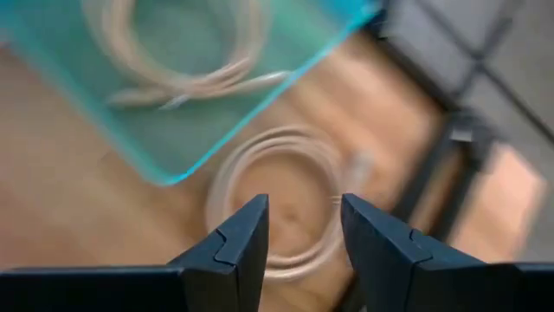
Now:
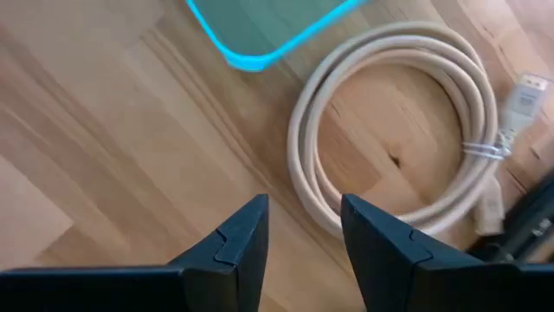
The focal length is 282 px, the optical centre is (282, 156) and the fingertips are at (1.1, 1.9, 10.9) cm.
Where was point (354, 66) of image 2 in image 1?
[252, 157]
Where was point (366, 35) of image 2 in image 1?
[257, 137]
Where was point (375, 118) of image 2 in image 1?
[271, 190]
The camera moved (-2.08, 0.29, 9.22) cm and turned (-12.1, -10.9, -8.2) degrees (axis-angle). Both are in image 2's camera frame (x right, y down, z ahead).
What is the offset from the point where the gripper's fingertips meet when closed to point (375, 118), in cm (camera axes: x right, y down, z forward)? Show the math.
Match in image 1: (271, 190)
Lens distortion: small
With the camera's turn undone = (271, 190) rotated by (12.1, 10.9, 8.2) degrees = (324, 132)
Parallax in x = 324 - 375 = -51 px
Pixels from centre = 324 - 282 = 42 px
Depth = (focal length · move right - pixels from centre · move ahead) / parallax = (282 · (-2.08) - 42 · 9.22) / (-51) = (-586.56 - 387.24) / (-51) = -973.8 / (-51) = 19.1 cm
Right of the camera = (x - centre x) · depth / focal length = (375 - 282) · 19.1 / 282 = 6.3 cm
Down from the camera = (y - centre y) · depth / focal length = (118 - 156) · 19.1 / 282 = -2.6 cm
Offset = (right, down, depth) - fingertips = (6.3, -2.6, 19.1) - (1.1, 1.9, 10.9) = (5.2, -4.5, 8.2) cm
Is that point where the fingertips would close? no
